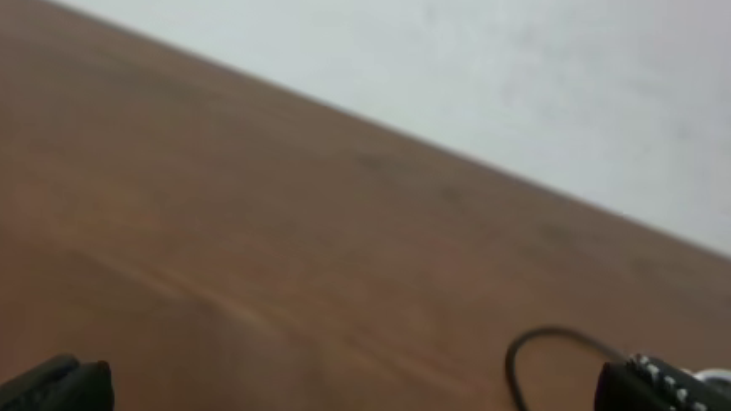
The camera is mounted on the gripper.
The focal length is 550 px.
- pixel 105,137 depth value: 429 millimeters.
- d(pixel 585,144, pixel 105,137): 477 millimeters.
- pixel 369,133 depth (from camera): 591 millimeters.
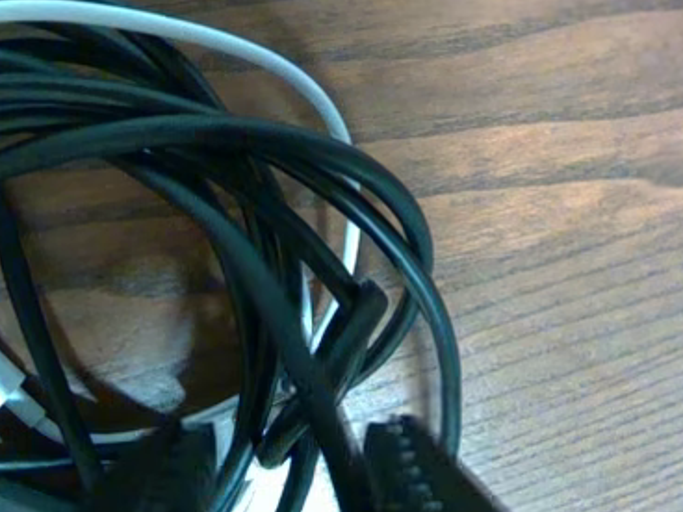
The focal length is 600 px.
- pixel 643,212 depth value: 160 millimeters.
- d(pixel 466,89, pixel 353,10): 32 millimeters.
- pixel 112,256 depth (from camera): 125 millimeters.
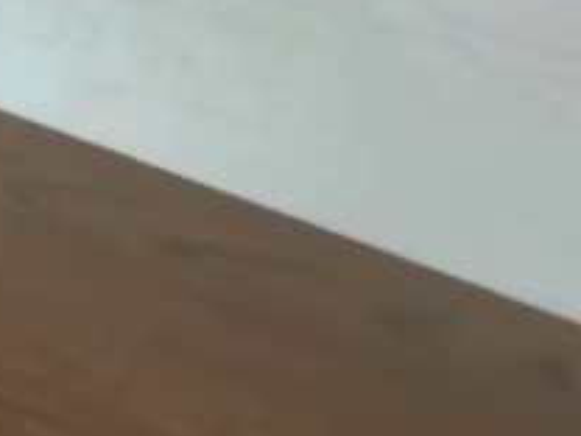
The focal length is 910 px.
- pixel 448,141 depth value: 605 millimeters.
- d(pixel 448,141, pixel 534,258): 96 millimeters.
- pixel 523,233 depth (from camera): 618 millimeters.
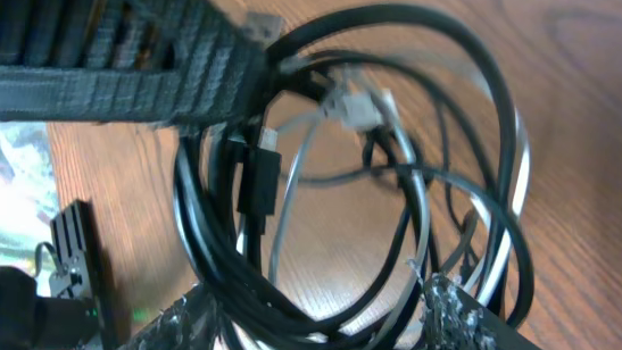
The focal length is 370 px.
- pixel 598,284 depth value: 290 millimeters.
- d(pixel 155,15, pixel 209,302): 66 millimeters.
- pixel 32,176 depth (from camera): 908 millimeters.
